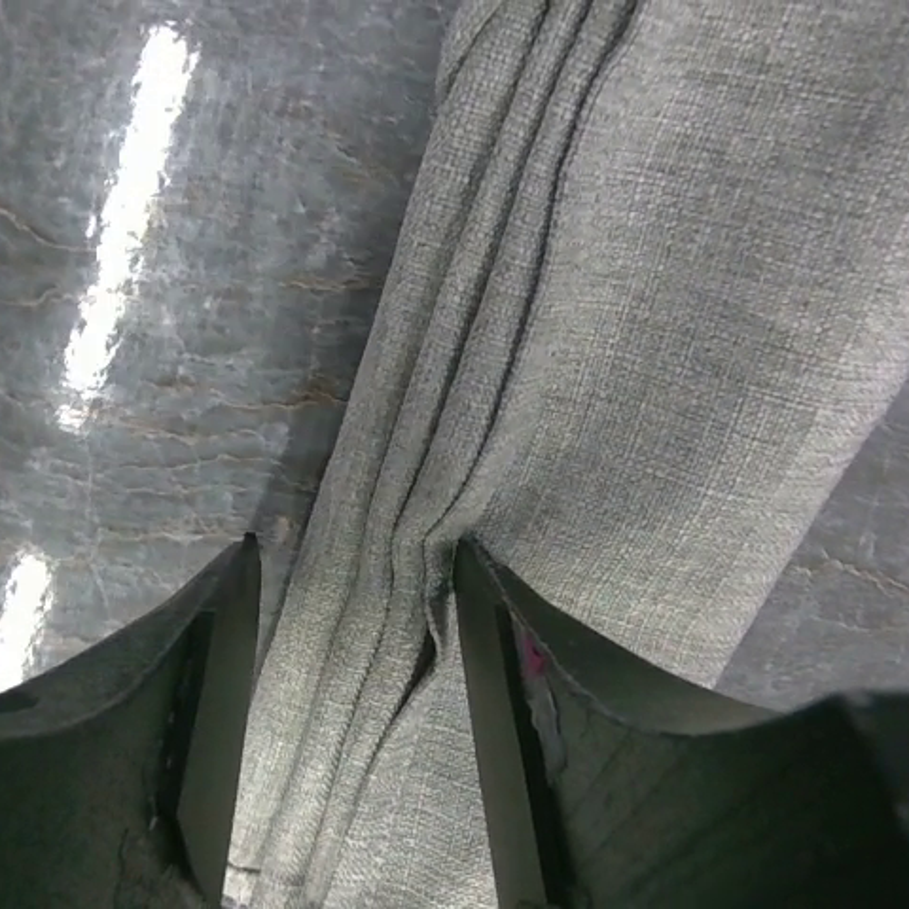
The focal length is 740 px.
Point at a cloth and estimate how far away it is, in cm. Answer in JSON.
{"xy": [682, 256], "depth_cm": 12.3}
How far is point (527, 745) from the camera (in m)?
0.084
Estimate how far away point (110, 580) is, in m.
0.160
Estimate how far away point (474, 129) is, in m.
0.117
